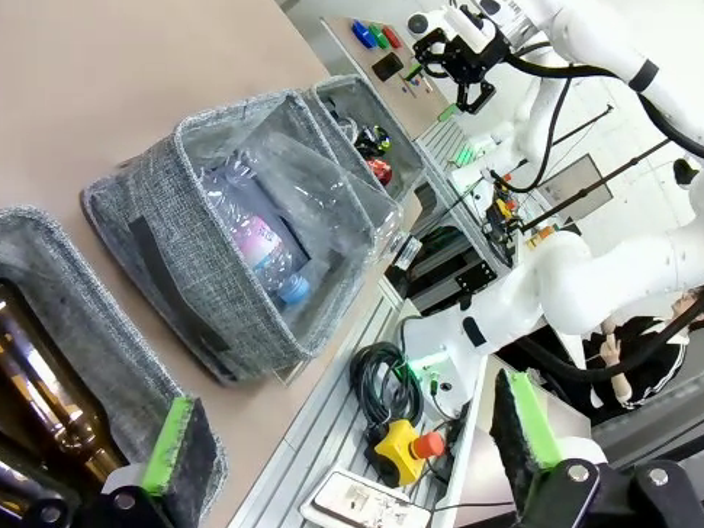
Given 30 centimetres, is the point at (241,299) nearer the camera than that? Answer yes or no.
no
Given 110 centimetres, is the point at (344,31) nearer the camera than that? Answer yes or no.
no
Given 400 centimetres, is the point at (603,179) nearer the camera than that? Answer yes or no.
yes
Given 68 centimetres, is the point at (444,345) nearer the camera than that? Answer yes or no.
no
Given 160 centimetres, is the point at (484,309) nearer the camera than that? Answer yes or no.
yes
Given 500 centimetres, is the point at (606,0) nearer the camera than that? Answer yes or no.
yes
